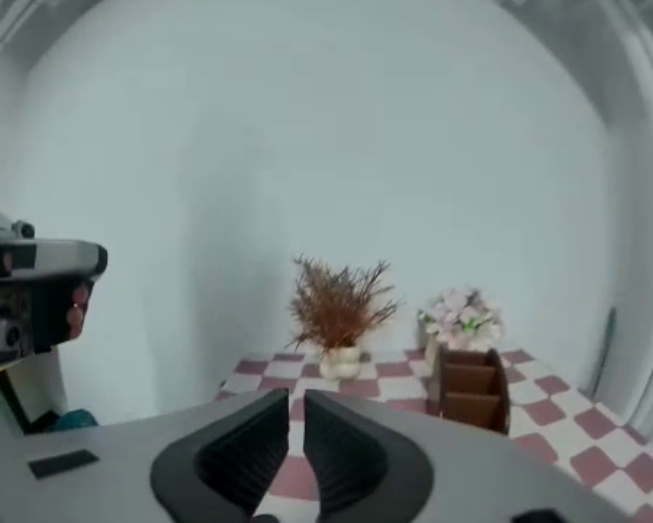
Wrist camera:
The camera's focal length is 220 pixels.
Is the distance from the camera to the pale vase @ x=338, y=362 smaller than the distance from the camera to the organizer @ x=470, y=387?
No
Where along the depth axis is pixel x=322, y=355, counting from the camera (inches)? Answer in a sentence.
The depth of pixel x=322, y=355 is 18.2 inches.
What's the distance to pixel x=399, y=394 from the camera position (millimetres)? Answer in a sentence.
The distance from the camera to pixel x=399, y=394 is 403 millimetres.
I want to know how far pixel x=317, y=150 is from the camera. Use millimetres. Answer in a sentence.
The depth of pixel x=317, y=150 is 523 millimetres.
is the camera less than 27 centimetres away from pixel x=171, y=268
No
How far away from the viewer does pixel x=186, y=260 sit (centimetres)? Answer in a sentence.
Pixel x=186, y=260 sits 54.5 centimetres from the camera.
